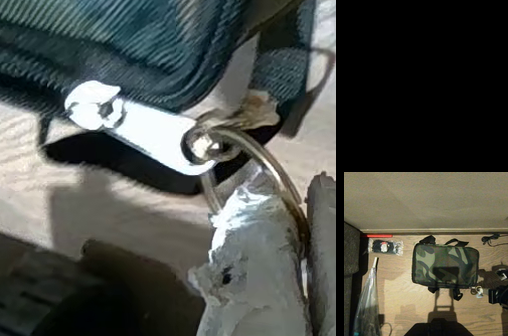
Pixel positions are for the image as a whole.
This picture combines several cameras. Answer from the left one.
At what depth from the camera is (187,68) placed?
123mm

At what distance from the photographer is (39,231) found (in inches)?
18.72

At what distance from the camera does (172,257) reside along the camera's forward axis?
407 millimetres

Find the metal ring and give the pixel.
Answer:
(240,157)

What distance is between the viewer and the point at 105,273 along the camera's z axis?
452mm

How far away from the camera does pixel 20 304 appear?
0.381 metres

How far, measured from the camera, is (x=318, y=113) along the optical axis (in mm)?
300

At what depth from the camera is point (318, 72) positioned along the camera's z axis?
0.291m

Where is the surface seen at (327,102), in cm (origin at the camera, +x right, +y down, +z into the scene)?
(7.4, -3.0, 29.5)

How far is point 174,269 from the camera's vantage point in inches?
16.21
